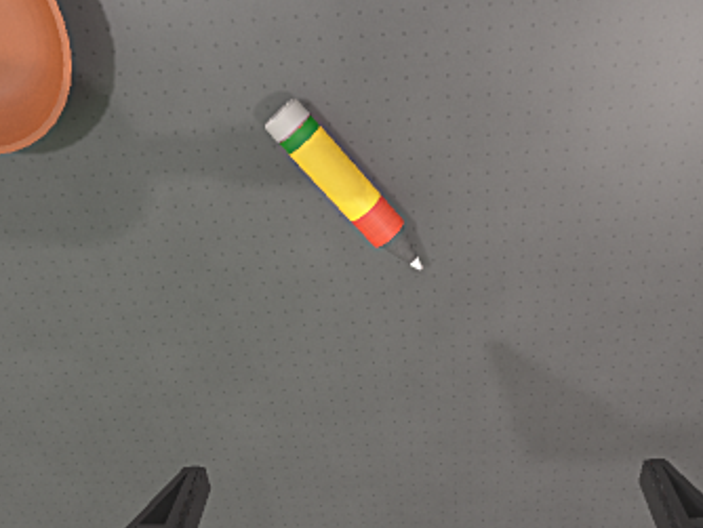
<question>How far back from the lens is the marker @ column 339, row 179? (in m)</question>
<answer>Approximately 0.285 m</answer>
<question>How far away from the viewer does the spot at column 97, row 310 sit? (in m)</question>
<answer>Approximately 0.352 m</answer>
<question>Could you work out the distance between the spot at column 163, row 436 and the spot at column 97, row 310? (in m)</question>
<answer>Approximately 0.093 m</answer>
<question>Where along the depth axis is the spot at column 22, row 278, counting from the camera? (in m)</question>
<answer>Approximately 0.347 m</answer>
<question>Estimate depth: the spot at column 569, row 270. (in m)</question>
<answer>Approximately 0.315 m</answer>
<question>Which one is less deep in the scene, the spot at column 163, row 436 or the spot at column 483, row 320?</question>
<answer>The spot at column 483, row 320</answer>
<question>Would you say the spot at column 626, row 322 sits under 0.2 m away from the camera? (yes/no)</question>
<answer>No</answer>
